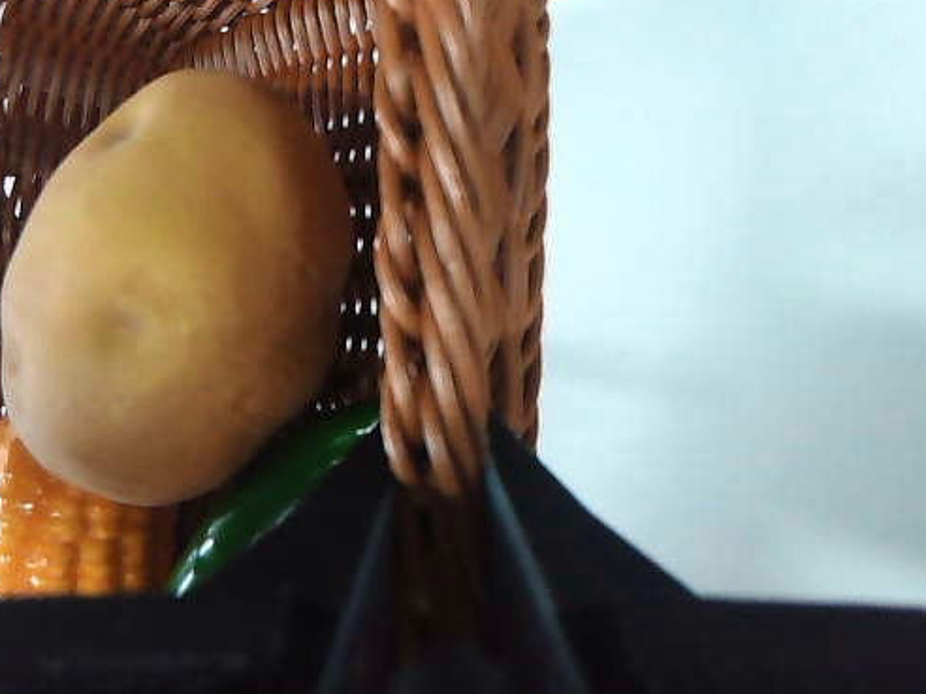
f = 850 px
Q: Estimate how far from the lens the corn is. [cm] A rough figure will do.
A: roughly 18 cm
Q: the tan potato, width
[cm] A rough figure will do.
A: roughly 7 cm
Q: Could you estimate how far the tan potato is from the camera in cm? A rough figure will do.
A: roughly 16 cm
